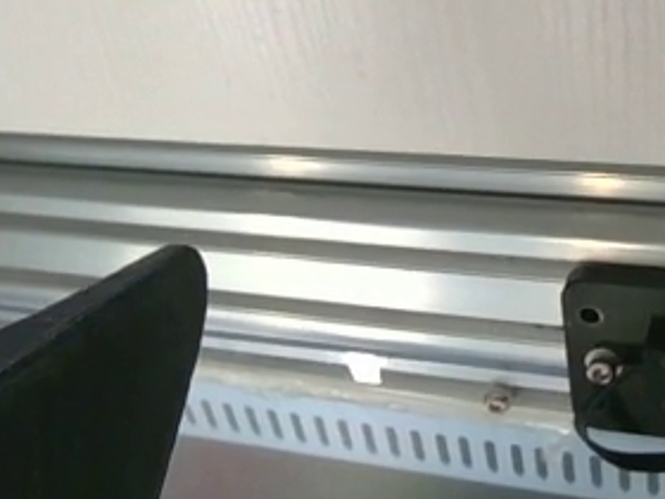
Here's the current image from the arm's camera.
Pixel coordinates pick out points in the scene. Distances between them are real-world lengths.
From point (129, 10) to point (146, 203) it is 3 in.
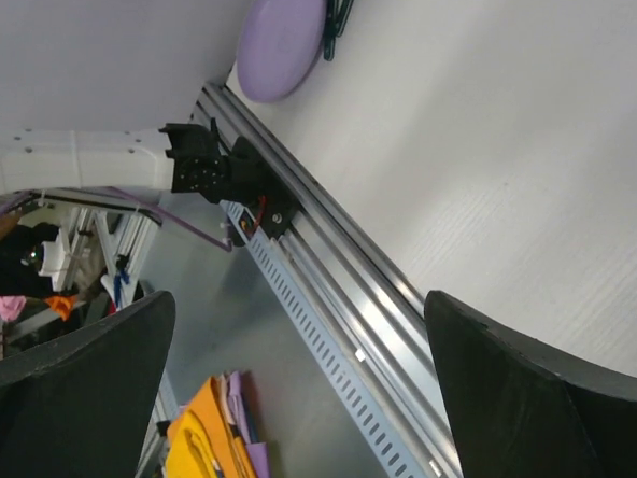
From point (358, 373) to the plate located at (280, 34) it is 19 in.
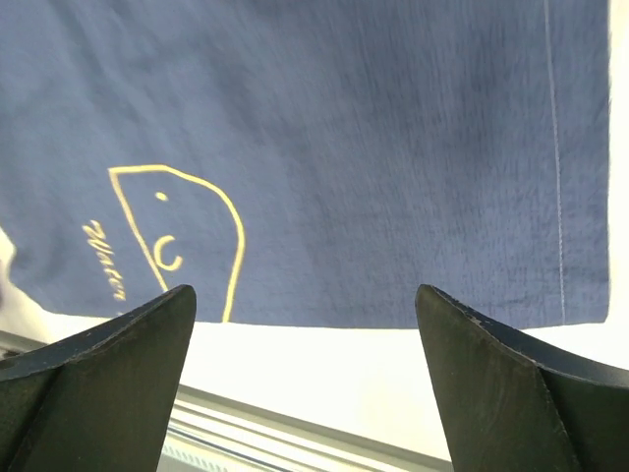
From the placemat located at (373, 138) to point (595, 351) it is 7 in.
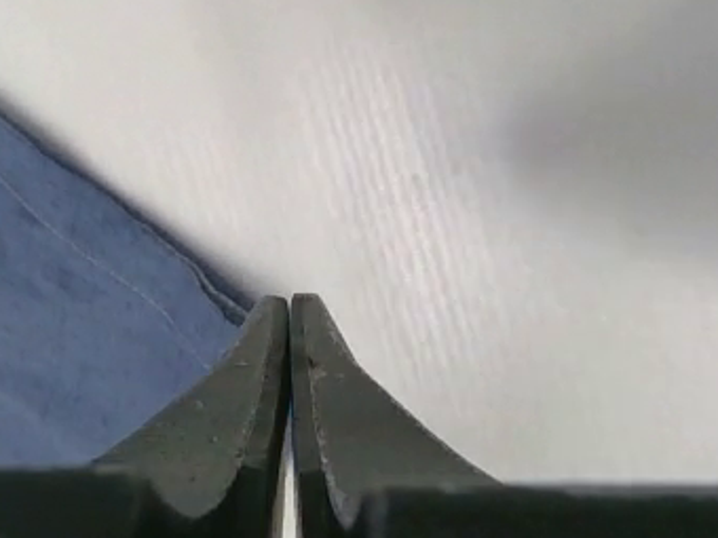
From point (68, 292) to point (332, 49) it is 5 in.
